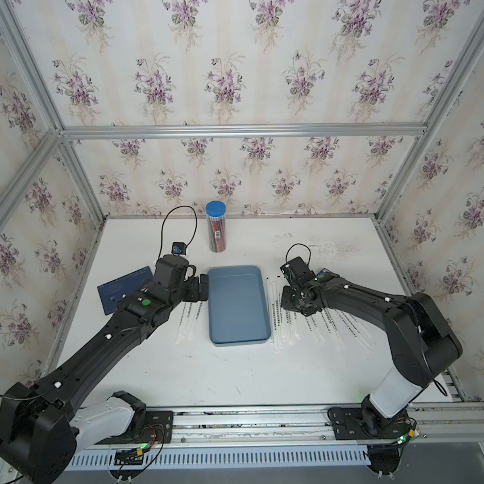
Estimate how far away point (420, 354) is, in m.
0.462
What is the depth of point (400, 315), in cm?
47.9
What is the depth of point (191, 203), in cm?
122.8
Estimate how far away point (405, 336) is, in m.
0.467
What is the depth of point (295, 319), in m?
0.940
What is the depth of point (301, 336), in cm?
90.3
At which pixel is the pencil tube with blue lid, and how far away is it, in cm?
(216, 210), 97.8 cm
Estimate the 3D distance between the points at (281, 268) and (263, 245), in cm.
34.5
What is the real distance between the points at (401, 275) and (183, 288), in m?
0.848
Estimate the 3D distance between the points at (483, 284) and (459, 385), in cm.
30.5
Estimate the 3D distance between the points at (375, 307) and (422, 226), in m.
0.691
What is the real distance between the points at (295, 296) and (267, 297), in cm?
20.2
